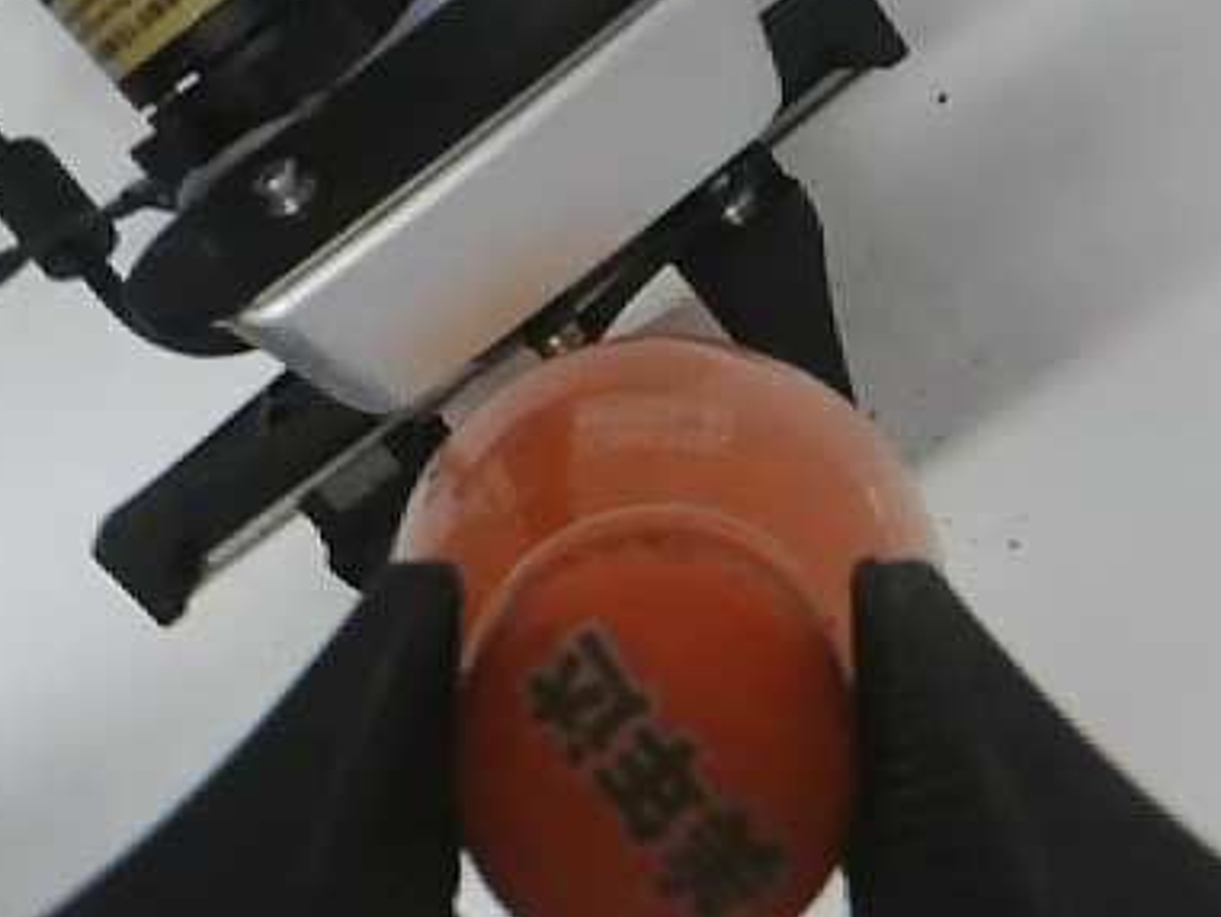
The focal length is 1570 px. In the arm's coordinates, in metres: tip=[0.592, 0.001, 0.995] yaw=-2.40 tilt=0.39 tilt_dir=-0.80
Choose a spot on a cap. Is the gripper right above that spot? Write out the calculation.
Cap: pixel (661, 799)
Where the gripper would land: (662, 683)
Offset right in the picture ≈ 0.000 m
Offset up in the picture ≈ -0.004 m
Picture right, in the arm's axes = (cos(yaw), sin(yaw)) = (cos(-2.40), sin(-2.40)) = (-0.737, -0.675)
Picture up, in the arm's axes = (-sin(yaw), cos(yaw)) = (0.675, -0.737)
Move = offset right × picture right + offset up × picture up = 0.000 × (-0.737, -0.675) + (-0.004) × (0.675, -0.737) = (-0.003, 0.003) m
New position = tip + move = (0.592, 0.001) + (-0.003, 0.003) = (0.589, 0.004) m
Length of the move = √((-0.003)² + 0.003²) = 0.004 m
Lined up (within 0.02 m)? 0.004 < 0.02, so yes
